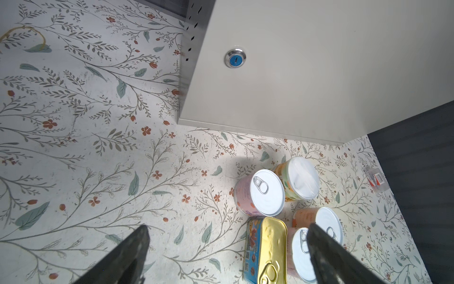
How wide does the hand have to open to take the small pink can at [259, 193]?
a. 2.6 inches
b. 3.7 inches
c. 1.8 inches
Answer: b
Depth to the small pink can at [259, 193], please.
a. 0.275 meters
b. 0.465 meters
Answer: a
